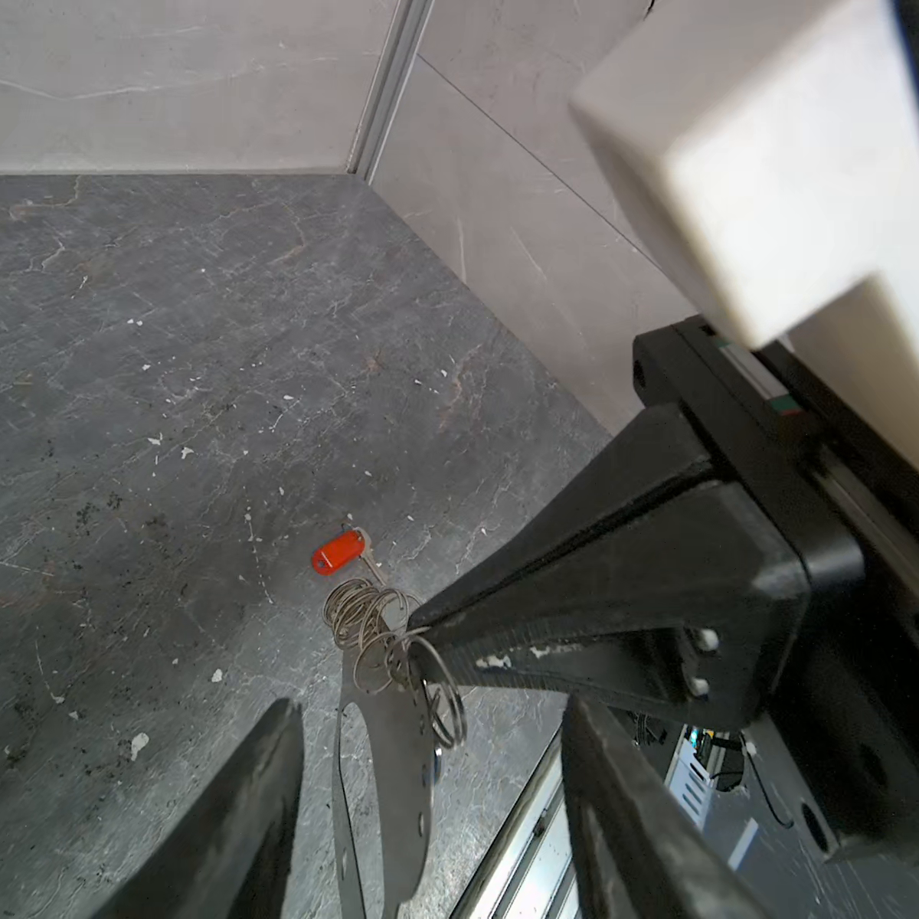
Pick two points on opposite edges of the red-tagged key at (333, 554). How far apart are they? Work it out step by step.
Physical span ≈ 4.6 cm
Edge pixels: (314, 568), (362, 536)
Span in the image = √((362 − 314)² + (568 − 536)²) = 58 px
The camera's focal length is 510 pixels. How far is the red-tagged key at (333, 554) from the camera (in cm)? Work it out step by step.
Distance = focal length × physical span ÷ span in the image = 510 × 4.6 ÷ 58 = 40.4 cm
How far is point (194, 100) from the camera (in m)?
0.622
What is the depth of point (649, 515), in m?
0.100
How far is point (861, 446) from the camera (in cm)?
9.4
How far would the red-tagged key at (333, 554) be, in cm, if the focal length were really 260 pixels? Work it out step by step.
Distance = focal length × physical span ÷ span in the image = 260 × 4.6 ÷ 58 = 20.6 cm
